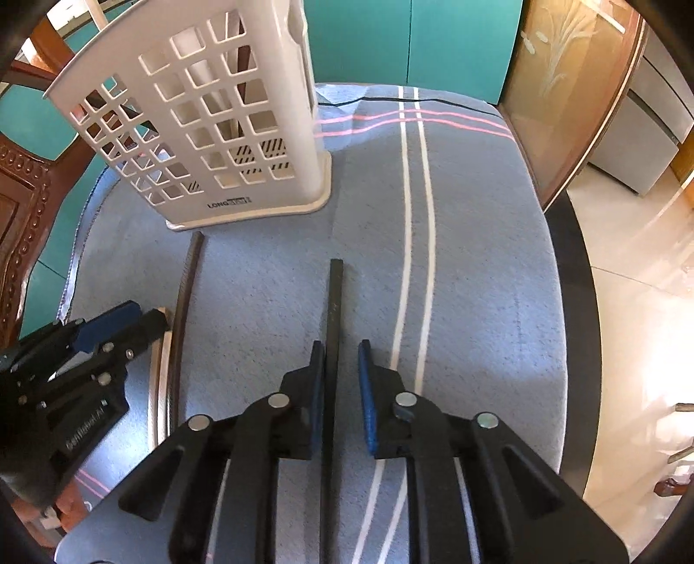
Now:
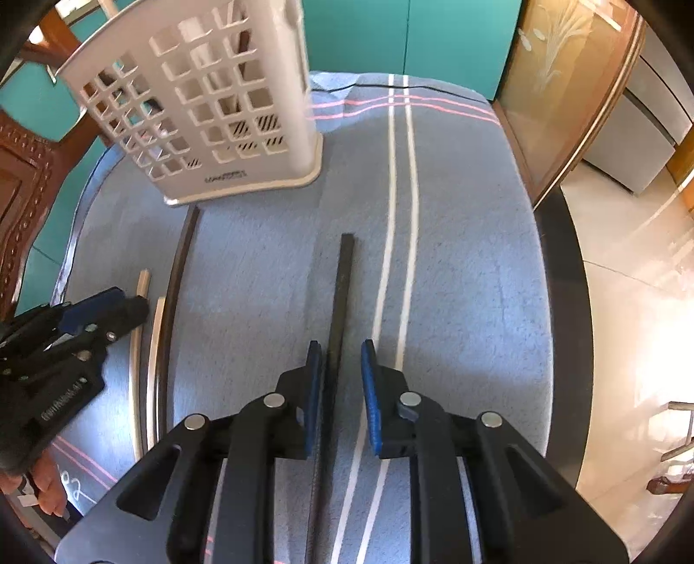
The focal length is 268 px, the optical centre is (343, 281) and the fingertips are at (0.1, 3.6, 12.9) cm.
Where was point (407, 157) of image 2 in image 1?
[423, 179]
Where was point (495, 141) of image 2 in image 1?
[512, 158]
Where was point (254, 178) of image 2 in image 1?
[260, 204]
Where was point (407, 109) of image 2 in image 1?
[419, 126]
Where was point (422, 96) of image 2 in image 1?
[434, 111]
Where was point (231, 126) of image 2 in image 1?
[233, 150]
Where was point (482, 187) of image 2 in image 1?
[499, 211]
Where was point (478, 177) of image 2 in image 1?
[496, 200]
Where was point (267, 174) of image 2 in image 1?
[274, 200]
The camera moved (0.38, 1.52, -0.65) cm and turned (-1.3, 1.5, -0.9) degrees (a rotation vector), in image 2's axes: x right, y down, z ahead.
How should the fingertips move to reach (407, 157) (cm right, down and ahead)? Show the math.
Match in image 1: (423, 179)
Lens distortion: too large to triangulate
Depth ≈ 15.9 cm
Right of the camera ≈ 4.3 cm
Down from the camera ≈ -8.2 cm
From the fingertips = (right, down, depth) - fingertips = (4.3, -8.2, 15.9) - (0.1, 3.6, 12.9) = (4.2, -11.8, 3.0) cm
Between the fingers? no
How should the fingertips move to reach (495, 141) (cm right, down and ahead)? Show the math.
Match in image 1: (512, 158)
Lens distortion: too large to triangulate
Depth ≈ 16.1 cm
Right of the camera ≈ 11.7 cm
Down from the camera ≈ -10.8 cm
From the fingertips = (right, down, depth) - fingertips = (11.7, -10.8, 16.1) - (0.1, 3.6, 12.9) = (11.6, -14.4, 3.2) cm
Between the fingers? no
